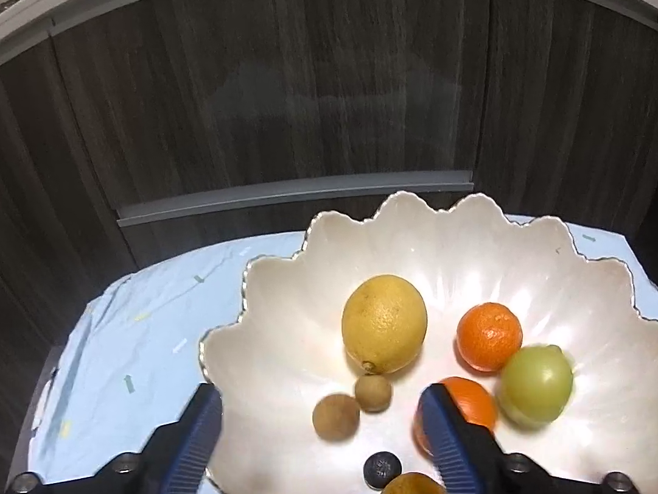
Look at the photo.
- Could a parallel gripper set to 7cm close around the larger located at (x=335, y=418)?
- Yes
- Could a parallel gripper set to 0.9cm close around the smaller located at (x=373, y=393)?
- No
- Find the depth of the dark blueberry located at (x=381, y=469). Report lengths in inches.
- Roughly 7.2in
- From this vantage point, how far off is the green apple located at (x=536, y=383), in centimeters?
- Roughly 17.4cm
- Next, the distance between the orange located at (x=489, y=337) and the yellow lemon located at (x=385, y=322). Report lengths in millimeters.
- Roughly 68mm
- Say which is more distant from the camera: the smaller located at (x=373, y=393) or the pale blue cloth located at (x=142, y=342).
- The pale blue cloth
